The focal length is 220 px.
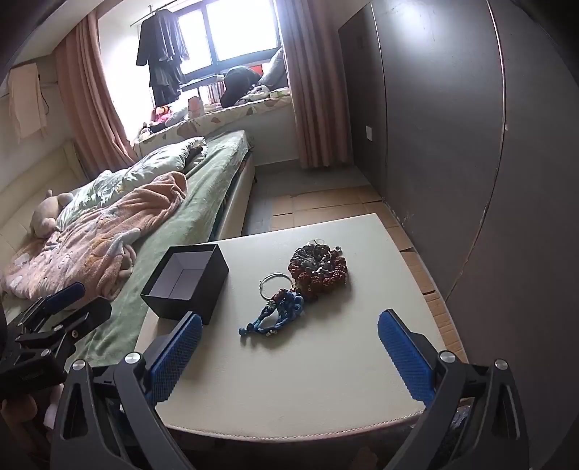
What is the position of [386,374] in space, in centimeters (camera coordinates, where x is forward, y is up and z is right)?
(20.3, -14.3, 10.9)

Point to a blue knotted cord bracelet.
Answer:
(275, 315)

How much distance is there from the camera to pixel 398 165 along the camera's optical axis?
950mm

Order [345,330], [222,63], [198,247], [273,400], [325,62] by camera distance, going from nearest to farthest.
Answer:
[273,400], [345,330], [198,247], [325,62], [222,63]

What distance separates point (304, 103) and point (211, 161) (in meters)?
0.874

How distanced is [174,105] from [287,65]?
1.681m

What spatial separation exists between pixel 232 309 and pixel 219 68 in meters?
2.867

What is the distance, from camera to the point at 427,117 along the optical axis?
58.6 cm

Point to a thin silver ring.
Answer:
(275, 286)

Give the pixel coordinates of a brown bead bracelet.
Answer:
[318, 268]

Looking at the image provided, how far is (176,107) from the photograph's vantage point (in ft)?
6.710

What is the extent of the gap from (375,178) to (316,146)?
0.550 metres

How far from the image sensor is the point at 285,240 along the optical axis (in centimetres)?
41.7

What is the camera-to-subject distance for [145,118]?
1.821m

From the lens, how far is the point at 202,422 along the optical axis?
0.185 meters

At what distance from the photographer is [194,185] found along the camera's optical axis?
2.522 feet

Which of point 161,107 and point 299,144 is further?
point 161,107

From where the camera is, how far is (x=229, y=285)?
35.6 centimetres

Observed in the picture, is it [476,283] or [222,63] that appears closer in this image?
[476,283]

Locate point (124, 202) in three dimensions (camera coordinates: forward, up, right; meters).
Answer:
(0.556, 0.142, -0.525)
